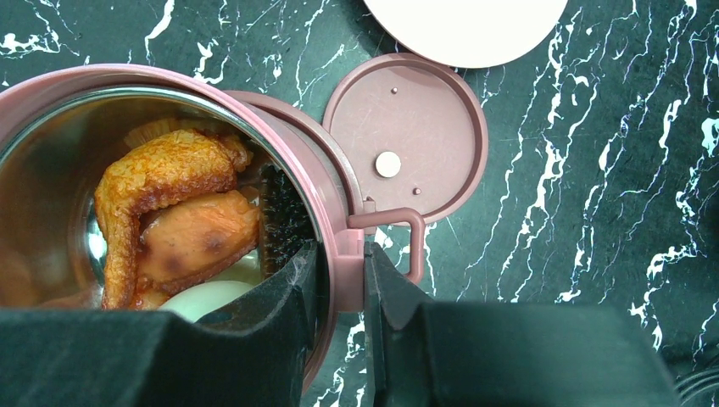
Between the food @ (x=186, y=165) and the lid @ (x=405, y=123), the one lying at greater depth is the lid.
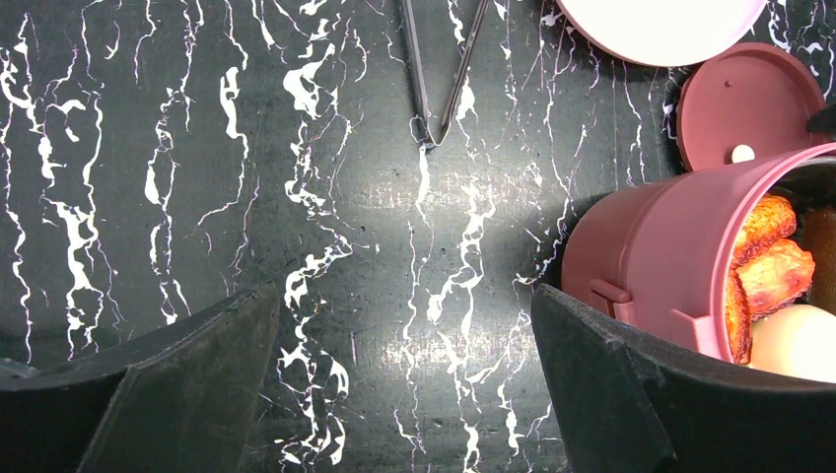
Between the maroon disc lid and the egg @ (x=794, y=335), the one lying at greater depth is the maroon disc lid.
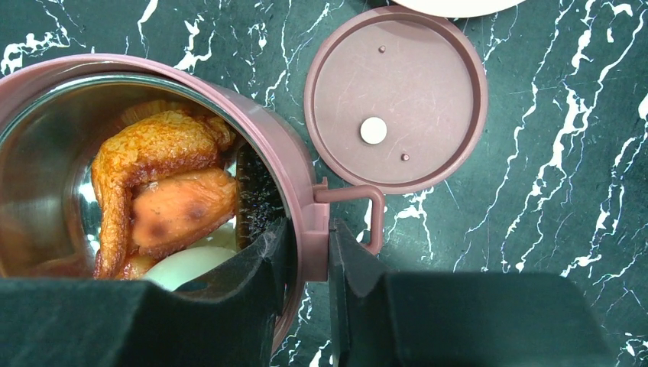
Between the food @ (x=174, y=144) and the lid @ (x=396, y=93), the one lying at greater depth is the lid.
